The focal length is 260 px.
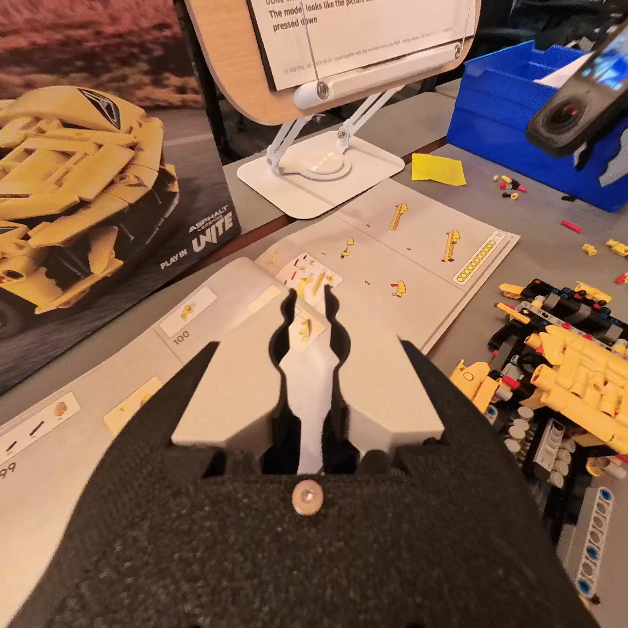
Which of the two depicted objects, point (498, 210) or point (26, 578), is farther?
point (498, 210)

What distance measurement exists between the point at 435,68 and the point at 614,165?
219 millimetres

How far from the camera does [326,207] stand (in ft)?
1.137

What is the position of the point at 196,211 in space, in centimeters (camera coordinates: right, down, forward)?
(-11.4, -10.0, 25.7)

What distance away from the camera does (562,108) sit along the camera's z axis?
211mm

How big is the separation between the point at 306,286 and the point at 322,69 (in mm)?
184

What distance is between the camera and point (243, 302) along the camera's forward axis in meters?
0.240

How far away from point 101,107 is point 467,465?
0.263 meters

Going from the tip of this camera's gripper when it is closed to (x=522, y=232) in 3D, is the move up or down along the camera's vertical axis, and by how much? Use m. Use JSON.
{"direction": "up", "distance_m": 0.088}

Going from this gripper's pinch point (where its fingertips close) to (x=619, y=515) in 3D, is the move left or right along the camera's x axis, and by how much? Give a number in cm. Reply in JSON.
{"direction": "right", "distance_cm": 19.9}

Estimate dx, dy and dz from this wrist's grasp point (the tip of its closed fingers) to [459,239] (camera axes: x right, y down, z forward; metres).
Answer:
(0.176, -0.075, 0.165)

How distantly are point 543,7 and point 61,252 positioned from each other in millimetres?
1805

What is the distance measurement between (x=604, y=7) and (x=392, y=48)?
1376 millimetres

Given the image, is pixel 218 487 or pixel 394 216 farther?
pixel 394 216

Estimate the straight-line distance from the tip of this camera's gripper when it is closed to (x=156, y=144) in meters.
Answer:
0.175

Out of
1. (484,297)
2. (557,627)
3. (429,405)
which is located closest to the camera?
(557,627)

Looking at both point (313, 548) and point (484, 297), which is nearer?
point (313, 548)

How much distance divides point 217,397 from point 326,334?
0.148m

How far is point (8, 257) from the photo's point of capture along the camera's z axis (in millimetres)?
170

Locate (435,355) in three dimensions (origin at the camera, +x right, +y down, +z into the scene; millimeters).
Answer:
(108, 36, 234)

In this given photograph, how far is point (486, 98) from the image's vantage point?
1.259 ft

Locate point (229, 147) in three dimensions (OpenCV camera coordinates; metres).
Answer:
(-0.535, -1.056, 1.666)

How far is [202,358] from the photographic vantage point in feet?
0.285

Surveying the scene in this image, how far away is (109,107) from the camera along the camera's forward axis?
0.565 ft

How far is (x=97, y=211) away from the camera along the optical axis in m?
0.195

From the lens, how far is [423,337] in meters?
0.234

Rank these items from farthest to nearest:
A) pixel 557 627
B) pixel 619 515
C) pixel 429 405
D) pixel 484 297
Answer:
pixel 484 297, pixel 619 515, pixel 429 405, pixel 557 627
